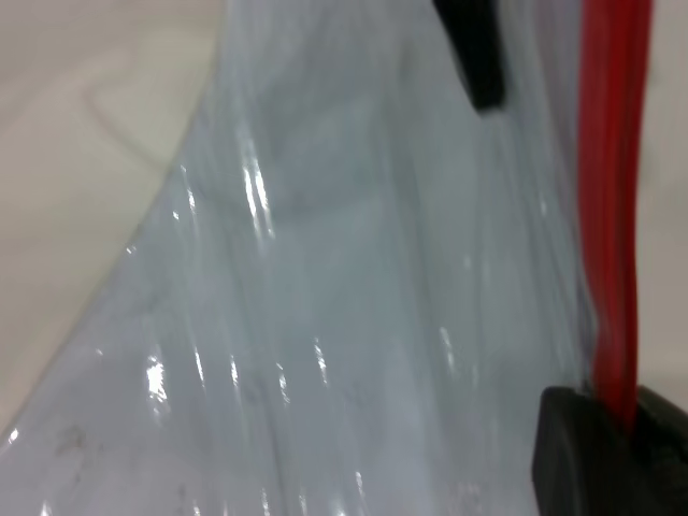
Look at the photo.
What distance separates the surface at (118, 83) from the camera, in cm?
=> 29.7 centimeters
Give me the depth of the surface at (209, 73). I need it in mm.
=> 290 millimeters
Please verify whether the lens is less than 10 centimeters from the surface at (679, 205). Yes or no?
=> no
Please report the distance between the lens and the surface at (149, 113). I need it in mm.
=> 291 millimeters
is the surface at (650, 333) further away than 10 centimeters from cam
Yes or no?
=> yes
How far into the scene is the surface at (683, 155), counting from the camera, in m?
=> 0.248 meters
